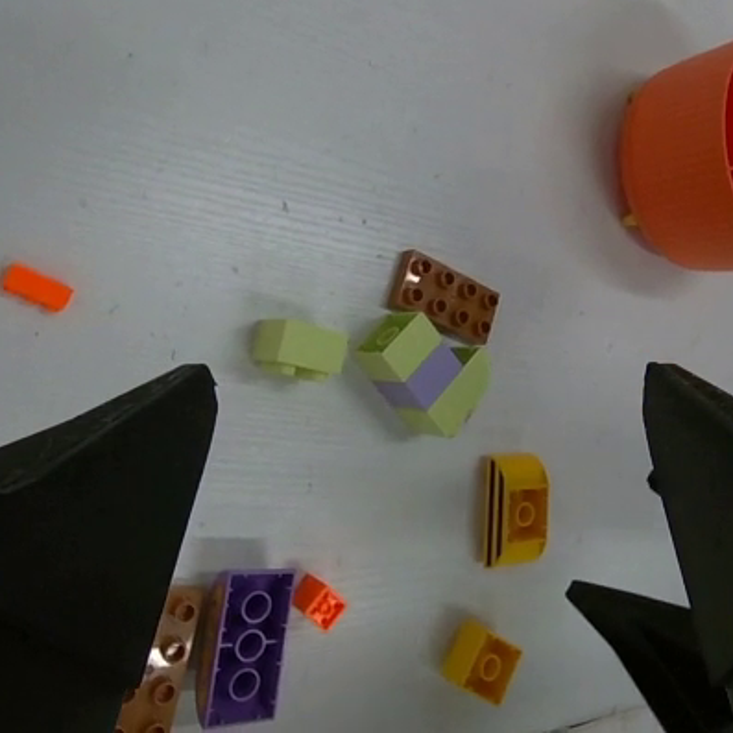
Operator: If y grows downward from the top of the photo, does the small pale yellow-green plastic brick at <296, 349> have a bigger y than the purple brick at <252, 599>?
Robot: no
Operator: If the purple brick at <252, 599> were nudged toward the picture's centre line, which way would it travel, left or right?
Robot: right
Operator: Which half of the frame is the worse place to drop a tool that must not touch the purple brick at <252, 599>, right or left?
Robot: left
Operator: To keep clear of the small orange lego at <318, 602>, should the operator jog the gripper to the right or left, as seen in the camera image?
Robot: right
